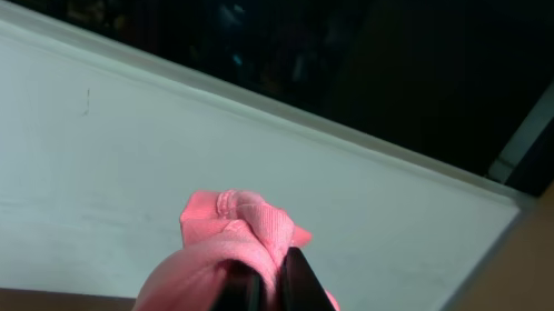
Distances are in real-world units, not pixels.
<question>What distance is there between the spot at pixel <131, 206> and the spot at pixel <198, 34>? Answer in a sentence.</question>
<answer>The direct distance between the spot at pixel <131, 206> and the spot at pixel <198, 34> works out to 26.3 cm.</answer>
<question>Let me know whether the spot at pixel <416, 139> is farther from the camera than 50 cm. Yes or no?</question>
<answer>Yes.</answer>
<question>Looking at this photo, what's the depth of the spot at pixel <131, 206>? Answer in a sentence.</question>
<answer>In camera coordinates, the spot at pixel <131, 206> has a depth of 51.1 cm.</answer>
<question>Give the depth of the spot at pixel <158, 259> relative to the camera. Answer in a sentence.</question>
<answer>The depth at the spot at pixel <158, 259> is 57.2 cm.</answer>
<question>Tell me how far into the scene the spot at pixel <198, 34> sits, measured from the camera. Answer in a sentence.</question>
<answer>The depth of the spot at pixel <198, 34> is 50.5 cm.</answer>
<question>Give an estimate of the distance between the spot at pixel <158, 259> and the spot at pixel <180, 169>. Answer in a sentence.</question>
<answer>Measured point to point, the spot at pixel <158, 259> and the spot at pixel <180, 169> are 16.7 cm apart.</answer>
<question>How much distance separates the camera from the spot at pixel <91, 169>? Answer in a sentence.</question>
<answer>The depth of the spot at pixel <91, 169> is 46.6 cm.</answer>
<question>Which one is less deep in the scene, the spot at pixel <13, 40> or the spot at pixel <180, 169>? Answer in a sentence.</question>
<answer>Comparing the spot at pixel <13, 40> with the spot at pixel <180, 169>, the nearer to the camera is the spot at pixel <13, 40>.</answer>
